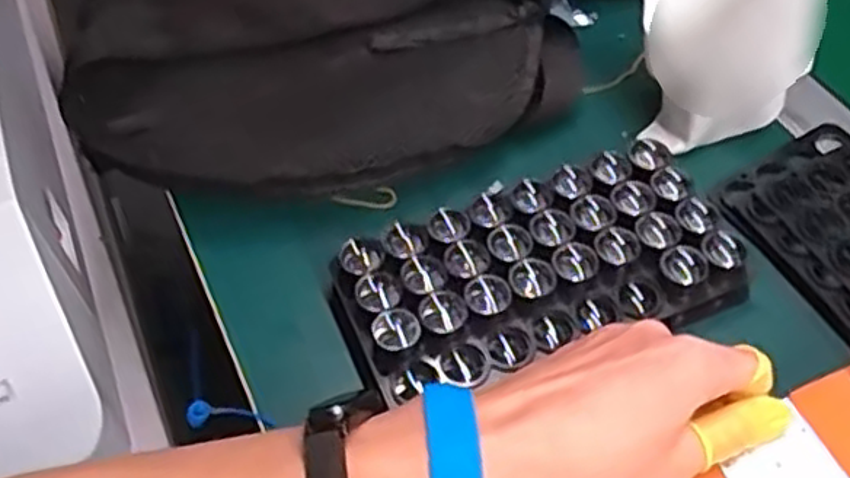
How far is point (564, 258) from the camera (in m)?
0.421
